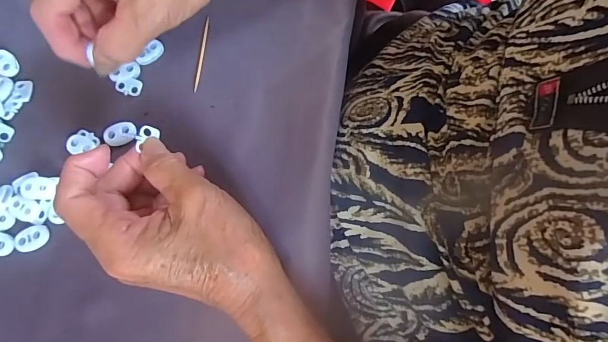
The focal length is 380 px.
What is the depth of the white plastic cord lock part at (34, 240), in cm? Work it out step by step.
Endpoints: (14, 247), (49, 230)
True size ≈ 2.6 cm
Size in pixels = √((49 − 14)² + (247 − 230)²) = 39 px
Distance from the camera = focal length × true size / size in pixels = 380 × 2.6 / 39 = 25.3 cm
